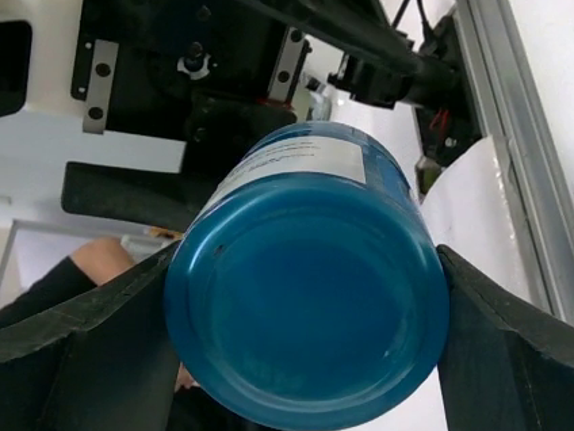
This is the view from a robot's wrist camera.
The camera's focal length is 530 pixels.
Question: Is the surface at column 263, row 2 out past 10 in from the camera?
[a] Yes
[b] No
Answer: b

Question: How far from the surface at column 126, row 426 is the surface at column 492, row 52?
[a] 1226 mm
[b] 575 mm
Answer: b

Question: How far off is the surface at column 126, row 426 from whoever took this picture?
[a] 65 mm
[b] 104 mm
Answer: b

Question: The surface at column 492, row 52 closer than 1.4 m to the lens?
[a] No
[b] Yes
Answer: b

